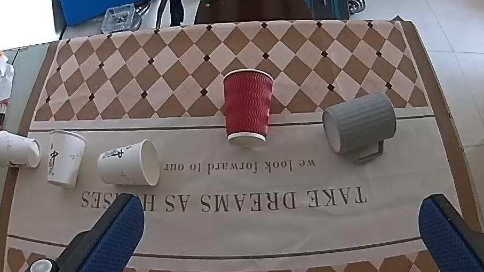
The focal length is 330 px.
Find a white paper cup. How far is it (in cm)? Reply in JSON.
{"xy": [134, 164], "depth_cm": 46.0}
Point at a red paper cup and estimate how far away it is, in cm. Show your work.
Pixel: (246, 87)
Endpoints: (248, 69), (248, 146)
Apparent size = 146 - 69 = 77 px
True size ≈ 12.7 cm
Distance = focal length · true size / apparent size = 330 · 12.7 / 77 = 54.4 cm
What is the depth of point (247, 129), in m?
0.51
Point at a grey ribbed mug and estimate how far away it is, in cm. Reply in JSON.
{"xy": [356, 126], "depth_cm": 50.1}
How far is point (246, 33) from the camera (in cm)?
70.3
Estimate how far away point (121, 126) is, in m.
0.57
